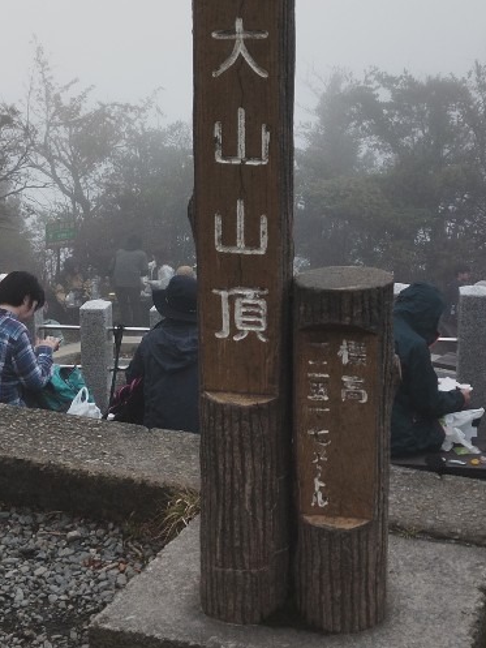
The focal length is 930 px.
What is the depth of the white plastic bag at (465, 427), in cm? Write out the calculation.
Opposite edges: (468, 409), (468, 451)
Physical size ≈ 24.4 cm
Size in the image = 451 − 409 = 42 px
Depth = focal length × physical size ÷ size in the image = 930 × 24.4 ÷ 42 = 540.3 cm
